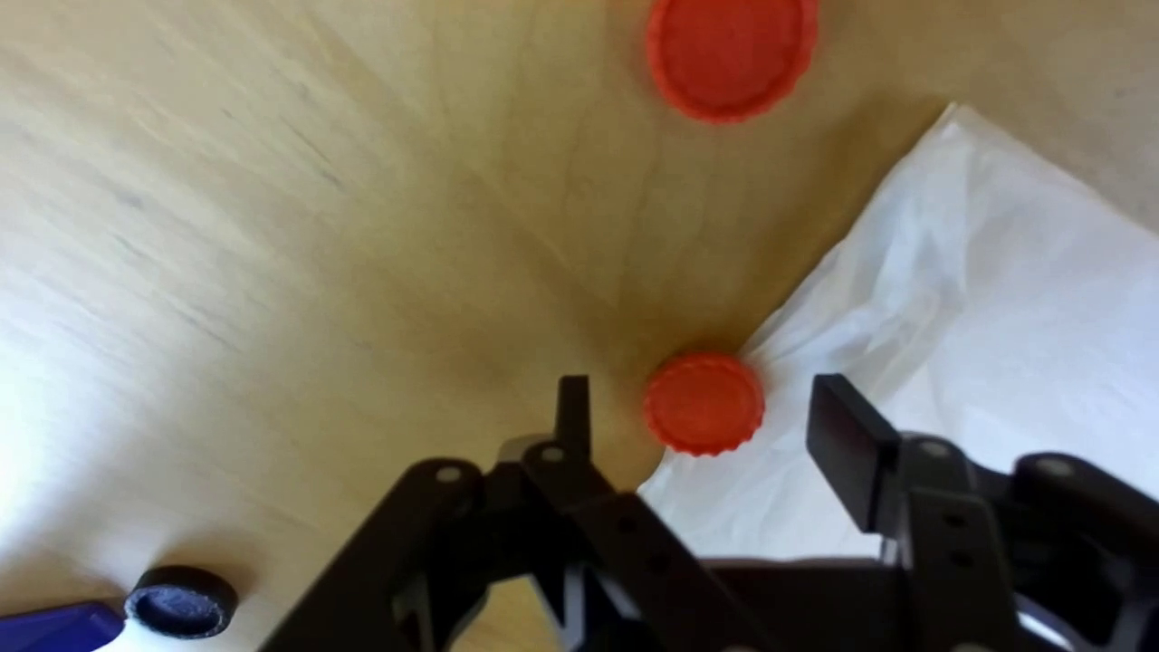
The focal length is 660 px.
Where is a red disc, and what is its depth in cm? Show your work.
Position in the image: (705, 405)
Opposite edges: (643, 403), (764, 403)
Size in the image = 764 - 643 = 121 px
True size ≈ 3.3 cm
Distance = focal length * true size / size in the image = 660 * 3.3 / 121 = 18.0 cm
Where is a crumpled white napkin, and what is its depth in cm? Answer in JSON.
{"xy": [1041, 327], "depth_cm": 17.4}
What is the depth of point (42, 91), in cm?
13.0
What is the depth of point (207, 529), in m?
0.20
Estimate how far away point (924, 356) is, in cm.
18.1
